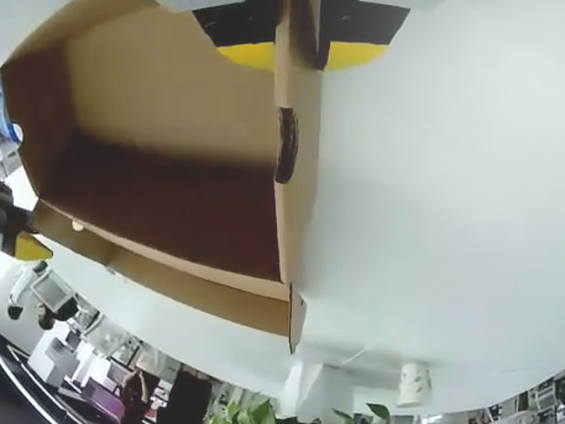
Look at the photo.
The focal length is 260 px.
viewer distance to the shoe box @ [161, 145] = 20.2 centimeters
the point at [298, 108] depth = 9.0 centimeters
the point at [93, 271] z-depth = 52.1 centimeters
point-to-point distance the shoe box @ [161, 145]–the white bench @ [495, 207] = 28.8 centimeters
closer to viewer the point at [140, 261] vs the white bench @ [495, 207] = The white bench @ [495, 207]
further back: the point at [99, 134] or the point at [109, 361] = The point at [109, 361]
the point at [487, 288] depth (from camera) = 22.1 centimeters
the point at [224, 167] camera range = 19.7 centimeters
